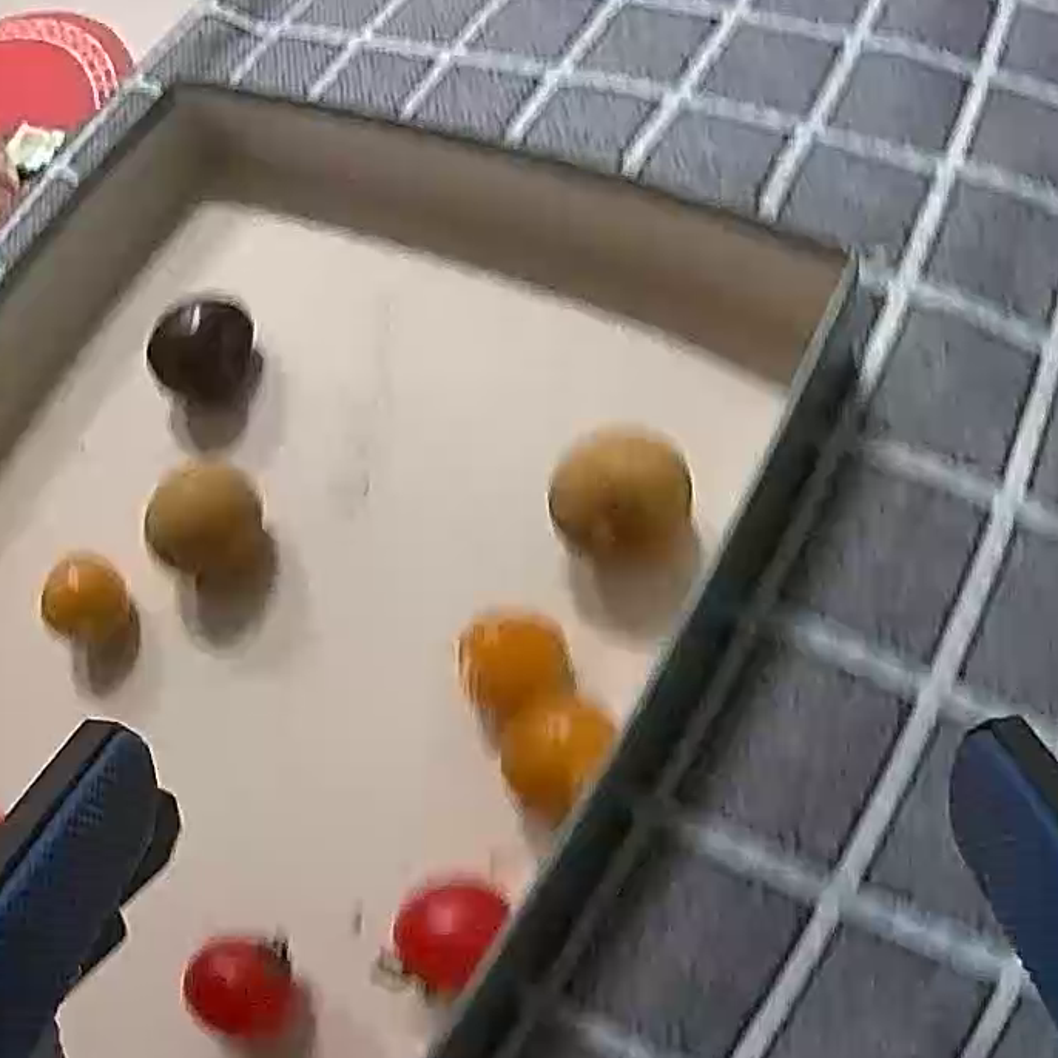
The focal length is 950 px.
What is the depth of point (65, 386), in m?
0.249
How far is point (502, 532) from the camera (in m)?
0.199
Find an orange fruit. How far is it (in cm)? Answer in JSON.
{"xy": [515, 656], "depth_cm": 17.1}
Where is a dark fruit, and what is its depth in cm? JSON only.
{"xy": [199, 349], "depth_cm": 21.6}
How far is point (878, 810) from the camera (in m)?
0.159
